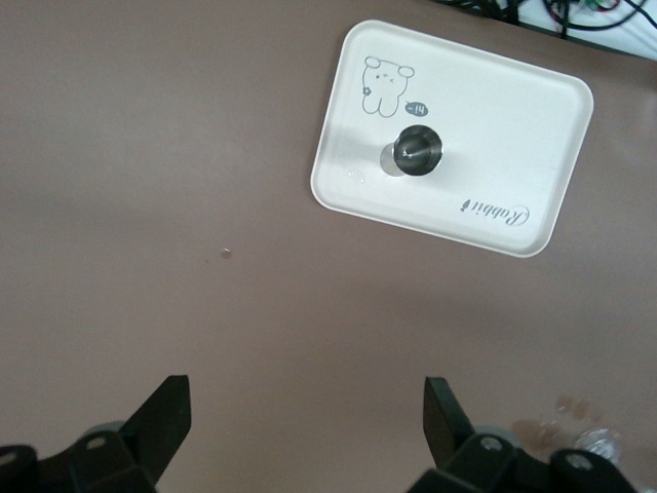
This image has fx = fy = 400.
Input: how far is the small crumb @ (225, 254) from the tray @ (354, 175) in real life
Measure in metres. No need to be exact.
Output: 0.19 m
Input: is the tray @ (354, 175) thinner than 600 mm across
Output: Yes
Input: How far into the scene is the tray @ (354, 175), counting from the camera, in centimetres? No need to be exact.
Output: 49 cm
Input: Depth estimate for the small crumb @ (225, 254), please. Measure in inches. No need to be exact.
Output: 20 in
